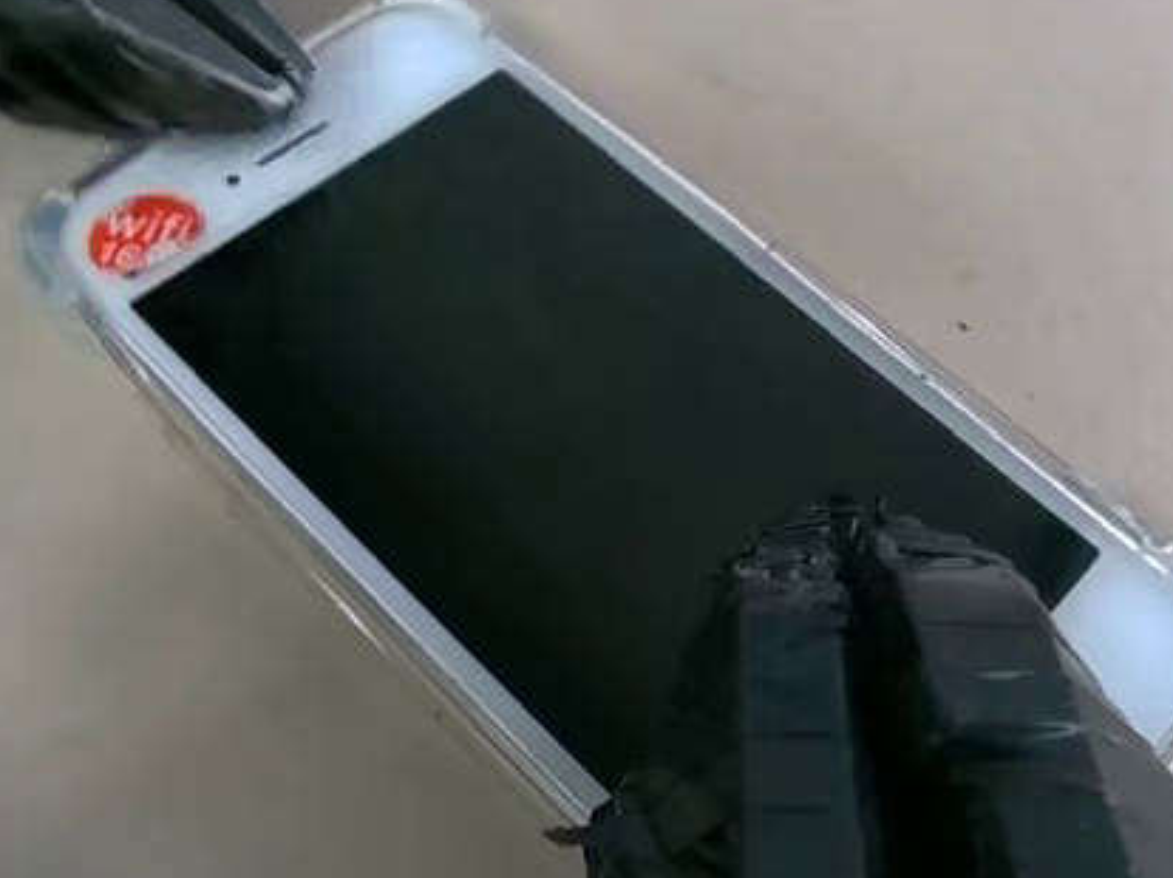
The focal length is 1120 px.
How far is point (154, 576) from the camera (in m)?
0.116
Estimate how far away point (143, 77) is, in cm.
11.9
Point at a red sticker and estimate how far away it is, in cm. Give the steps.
Pixel: (145, 230)
Opposite edges: (92, 256), (194, 206)
Size in the image = √((194 − 92)² + (256 − 206)²) = 114 px
Physical size ≈ 1.2 cm
Distance from the camera = focal length × physical size ÷ size in the image = 1120 × 1.2 ÷ 114 = 11.8 cm
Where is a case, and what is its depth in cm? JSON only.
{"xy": [471, 703], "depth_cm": 10.1}
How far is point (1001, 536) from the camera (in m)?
0.111
